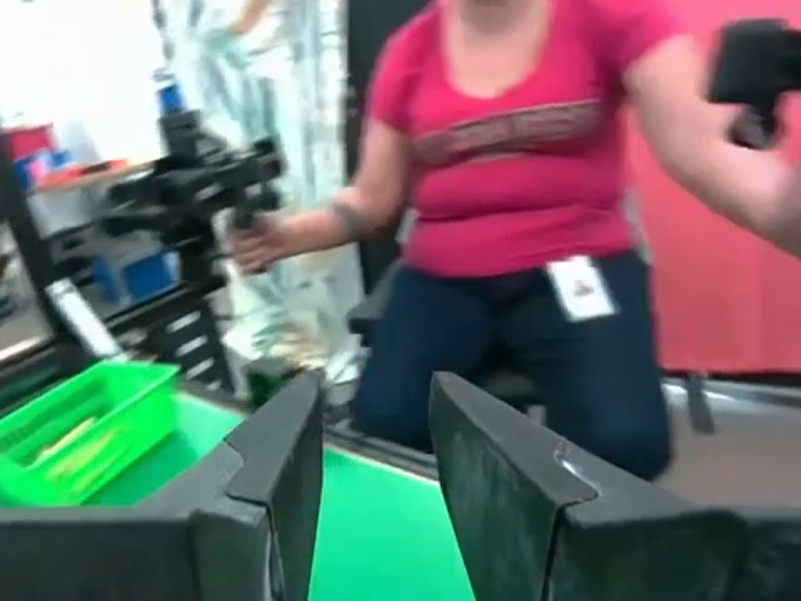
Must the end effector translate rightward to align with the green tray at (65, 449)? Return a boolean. false
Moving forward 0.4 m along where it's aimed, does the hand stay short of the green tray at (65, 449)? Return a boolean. false
